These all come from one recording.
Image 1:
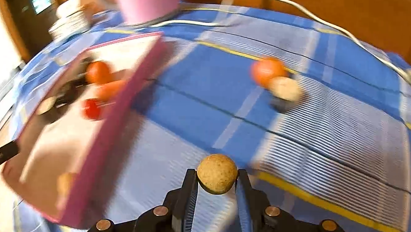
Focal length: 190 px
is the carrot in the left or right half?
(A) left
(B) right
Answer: A
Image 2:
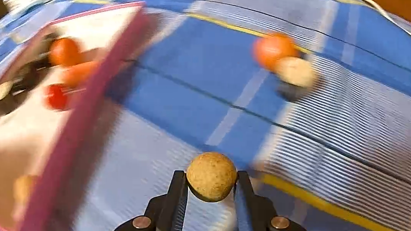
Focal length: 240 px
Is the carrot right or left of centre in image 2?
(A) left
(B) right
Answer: A
